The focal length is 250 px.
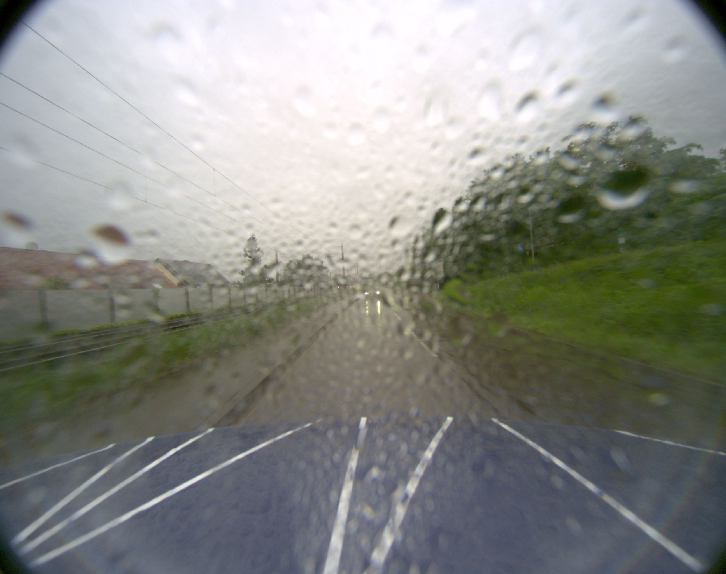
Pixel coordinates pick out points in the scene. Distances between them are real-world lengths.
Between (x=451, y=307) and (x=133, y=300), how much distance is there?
17.0 meters

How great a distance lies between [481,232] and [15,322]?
104 feet

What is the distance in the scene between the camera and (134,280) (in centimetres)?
2886

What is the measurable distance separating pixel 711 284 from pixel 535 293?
4244 millimetres

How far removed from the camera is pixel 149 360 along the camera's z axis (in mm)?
4230

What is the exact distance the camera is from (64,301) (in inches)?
410

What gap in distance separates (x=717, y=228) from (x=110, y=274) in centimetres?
4481

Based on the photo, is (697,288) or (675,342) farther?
(697,288)

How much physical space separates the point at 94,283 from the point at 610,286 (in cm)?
3768

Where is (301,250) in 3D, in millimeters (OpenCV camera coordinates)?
(-8759, -5489, 35536)

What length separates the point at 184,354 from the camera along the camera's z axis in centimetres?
528

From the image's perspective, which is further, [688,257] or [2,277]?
[2,277]

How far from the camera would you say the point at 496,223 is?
23.3 m

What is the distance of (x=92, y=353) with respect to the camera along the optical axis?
27.1 feet

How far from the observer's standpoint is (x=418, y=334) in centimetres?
859

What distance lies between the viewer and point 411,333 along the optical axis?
8.41m

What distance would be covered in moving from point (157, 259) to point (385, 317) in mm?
39865

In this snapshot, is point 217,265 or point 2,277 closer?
point 2,277

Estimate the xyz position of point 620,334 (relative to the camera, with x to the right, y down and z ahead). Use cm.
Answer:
(552, 97, 550)

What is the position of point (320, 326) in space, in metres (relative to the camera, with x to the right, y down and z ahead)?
(-1.77, 1.46, 10.17)

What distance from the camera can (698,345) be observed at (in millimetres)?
4471

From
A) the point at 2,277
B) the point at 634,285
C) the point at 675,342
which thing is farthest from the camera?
the point at 2,277

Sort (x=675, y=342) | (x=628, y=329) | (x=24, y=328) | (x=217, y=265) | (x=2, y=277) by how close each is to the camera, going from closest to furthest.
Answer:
(x=675, y=342) < (x=628, y=329) < (x=24, y=328) < (x=2, y=277) < (x=217, y=265)
